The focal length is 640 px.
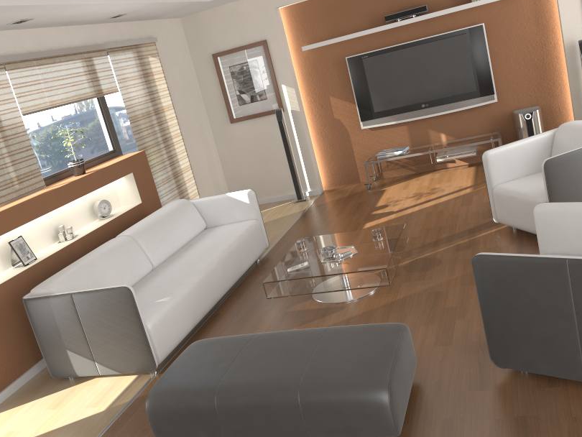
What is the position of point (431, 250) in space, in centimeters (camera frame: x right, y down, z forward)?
(113, 26, 515)

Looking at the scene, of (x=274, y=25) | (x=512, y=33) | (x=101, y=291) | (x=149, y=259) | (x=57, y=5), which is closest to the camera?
(x=101, y=291)

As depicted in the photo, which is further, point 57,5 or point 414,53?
point 414,53

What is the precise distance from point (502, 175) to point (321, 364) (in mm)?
2770

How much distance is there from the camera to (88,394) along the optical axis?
13.7 feet

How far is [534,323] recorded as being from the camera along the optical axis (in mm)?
2978

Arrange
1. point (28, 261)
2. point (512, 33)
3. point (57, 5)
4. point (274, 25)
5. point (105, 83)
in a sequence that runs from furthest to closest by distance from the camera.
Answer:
point (274, 25) > point (512, 33) > point (105, 83) > point (28, 261) > point (57, 5)

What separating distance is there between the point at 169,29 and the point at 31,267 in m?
3.81

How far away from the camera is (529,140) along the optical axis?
5.14 m

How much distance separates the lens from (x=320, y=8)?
7541mm

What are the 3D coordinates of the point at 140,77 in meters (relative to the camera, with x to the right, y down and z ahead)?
(-1.61, -1.51, 6.78)

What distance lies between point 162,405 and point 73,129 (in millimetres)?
3175

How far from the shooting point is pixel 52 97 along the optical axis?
545cm

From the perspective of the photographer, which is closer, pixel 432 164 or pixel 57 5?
pixel 57 5

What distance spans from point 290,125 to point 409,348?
4.98 meters

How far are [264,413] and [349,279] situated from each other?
1.66 m

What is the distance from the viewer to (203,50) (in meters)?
7.88

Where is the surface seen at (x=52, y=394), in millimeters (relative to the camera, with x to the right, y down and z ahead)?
(-1609, 1191, 4303)

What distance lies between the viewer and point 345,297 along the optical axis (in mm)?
4632

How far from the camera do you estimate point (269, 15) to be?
24.6 feet

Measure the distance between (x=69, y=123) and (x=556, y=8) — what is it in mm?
5184

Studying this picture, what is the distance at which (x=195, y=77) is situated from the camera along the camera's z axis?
8005 mm
